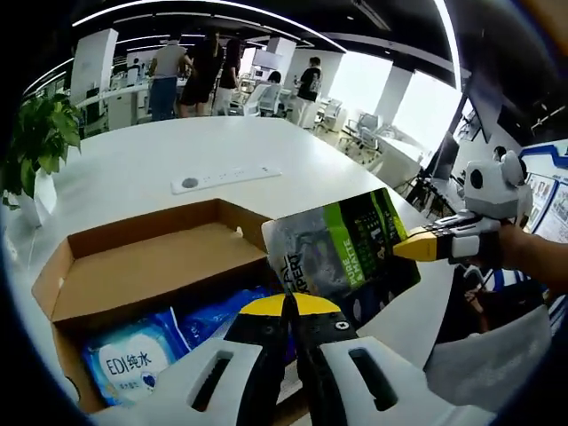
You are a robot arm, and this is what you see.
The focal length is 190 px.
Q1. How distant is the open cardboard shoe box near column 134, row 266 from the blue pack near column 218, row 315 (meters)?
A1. 0.121m.

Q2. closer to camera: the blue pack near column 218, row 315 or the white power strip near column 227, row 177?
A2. The blue pack.

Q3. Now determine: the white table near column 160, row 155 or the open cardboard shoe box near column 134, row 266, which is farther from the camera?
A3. The white table.

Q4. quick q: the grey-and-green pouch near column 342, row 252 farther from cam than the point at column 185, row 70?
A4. No.

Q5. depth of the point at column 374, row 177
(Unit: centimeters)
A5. 72.6cm.

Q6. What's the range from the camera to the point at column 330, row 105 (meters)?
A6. 4.080m.

